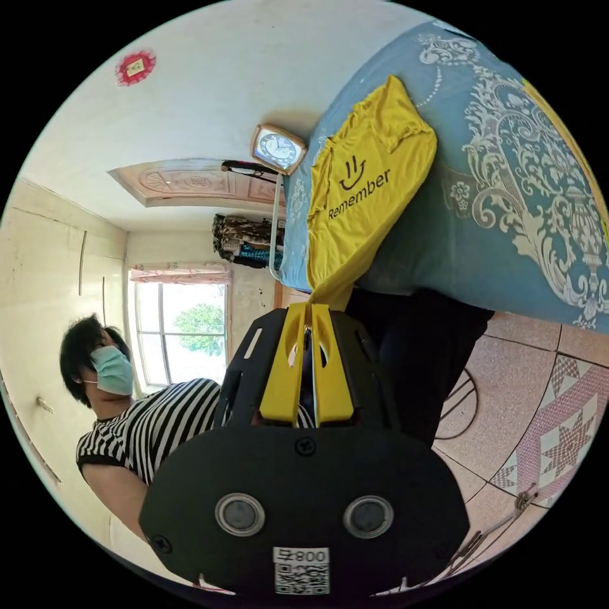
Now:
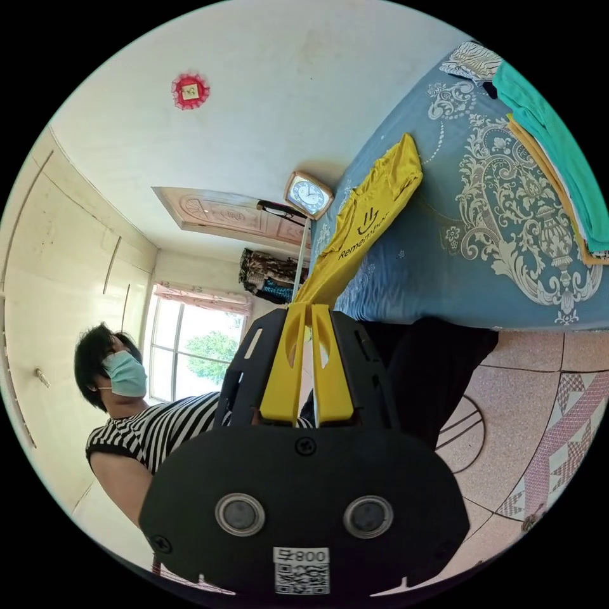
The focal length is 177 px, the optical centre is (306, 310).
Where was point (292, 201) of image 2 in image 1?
[260, 157]
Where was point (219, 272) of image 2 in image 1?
[193, 243]
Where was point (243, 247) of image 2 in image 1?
[213, 213]
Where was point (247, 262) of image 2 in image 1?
[219, 229]
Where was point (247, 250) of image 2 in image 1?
[218, 217]
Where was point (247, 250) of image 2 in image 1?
[219, 216]
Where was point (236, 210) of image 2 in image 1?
[201, 176]
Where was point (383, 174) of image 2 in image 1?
[365, 119]
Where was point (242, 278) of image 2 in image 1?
[217, 246]
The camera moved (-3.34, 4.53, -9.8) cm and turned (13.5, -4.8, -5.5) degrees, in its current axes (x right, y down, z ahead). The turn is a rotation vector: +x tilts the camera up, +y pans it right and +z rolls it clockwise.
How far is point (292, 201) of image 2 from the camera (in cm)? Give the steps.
In image 1: (260, 157)
Lens distortion: too large to triangulate
Depth by eye ~ 151.2 cm
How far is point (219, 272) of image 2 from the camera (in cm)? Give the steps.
In image 1: (193, 243)
Lens distortion: too large to triangulate
Depth by eye ~ 363.5 cm
